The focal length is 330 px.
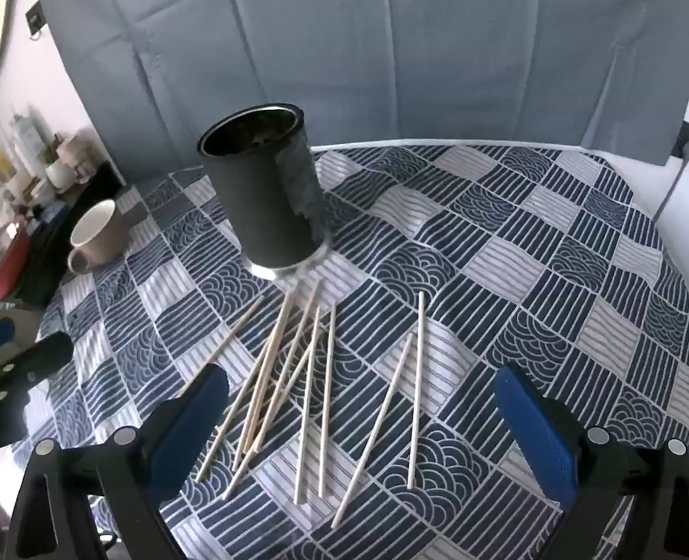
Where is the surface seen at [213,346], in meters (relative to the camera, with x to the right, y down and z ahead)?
(-0.142, 0.072, 0.333)

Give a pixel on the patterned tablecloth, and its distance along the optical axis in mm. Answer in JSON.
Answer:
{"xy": [519, 266], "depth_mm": 340}

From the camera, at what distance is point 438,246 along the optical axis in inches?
14.41

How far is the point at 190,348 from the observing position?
0.334 metres

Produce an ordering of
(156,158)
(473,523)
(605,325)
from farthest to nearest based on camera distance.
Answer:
(156,158)
(605,325)
(473,523)

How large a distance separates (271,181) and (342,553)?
32.4 centimetres

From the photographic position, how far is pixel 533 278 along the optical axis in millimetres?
329

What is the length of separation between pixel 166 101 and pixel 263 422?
0.519 meters

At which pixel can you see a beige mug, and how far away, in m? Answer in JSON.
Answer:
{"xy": [98, 234], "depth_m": 0.388}

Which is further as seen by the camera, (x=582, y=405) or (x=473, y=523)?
(x=582, y=405)

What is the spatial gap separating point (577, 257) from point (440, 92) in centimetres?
30.5

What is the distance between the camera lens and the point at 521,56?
1.137 feet

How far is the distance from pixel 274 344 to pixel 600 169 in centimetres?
57.7

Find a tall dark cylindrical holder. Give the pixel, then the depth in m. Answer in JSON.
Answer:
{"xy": [267, 201], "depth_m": 0.294}

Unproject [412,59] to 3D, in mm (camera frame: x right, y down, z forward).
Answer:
(93, -309, 384)

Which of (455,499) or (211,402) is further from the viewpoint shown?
(455,499)

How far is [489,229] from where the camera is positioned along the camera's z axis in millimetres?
378

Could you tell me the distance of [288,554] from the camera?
201 millimetres

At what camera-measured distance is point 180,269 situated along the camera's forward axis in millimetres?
408

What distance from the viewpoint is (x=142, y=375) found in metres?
0.318
